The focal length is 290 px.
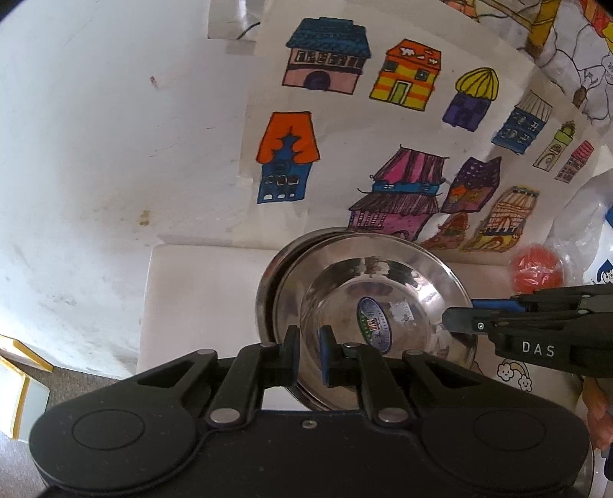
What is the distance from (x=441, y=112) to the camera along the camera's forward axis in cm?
16.3

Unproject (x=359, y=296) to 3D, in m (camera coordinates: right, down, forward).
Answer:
(0.040, 0.027, 0.234)

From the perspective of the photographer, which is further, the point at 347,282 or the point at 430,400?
the point at 347,282

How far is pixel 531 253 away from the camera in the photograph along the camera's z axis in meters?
0.261

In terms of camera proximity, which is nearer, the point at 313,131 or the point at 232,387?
the point at 232,387

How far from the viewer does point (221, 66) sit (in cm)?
13.2

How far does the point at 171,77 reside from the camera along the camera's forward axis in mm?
132

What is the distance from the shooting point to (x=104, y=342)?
0.435m

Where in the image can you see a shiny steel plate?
[383,276]

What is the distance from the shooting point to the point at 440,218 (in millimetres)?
247

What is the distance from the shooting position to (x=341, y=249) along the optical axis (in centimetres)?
23.8

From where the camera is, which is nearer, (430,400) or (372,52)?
(430,400)

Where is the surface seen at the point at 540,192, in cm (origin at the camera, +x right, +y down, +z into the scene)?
(25.2, -7.8, 23.0)

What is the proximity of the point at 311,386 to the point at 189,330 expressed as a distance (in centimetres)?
10.2

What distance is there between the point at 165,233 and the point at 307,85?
176mm

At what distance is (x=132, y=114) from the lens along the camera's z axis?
145 millimetres

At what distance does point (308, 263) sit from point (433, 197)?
121mm

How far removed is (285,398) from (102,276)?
0.262 metres
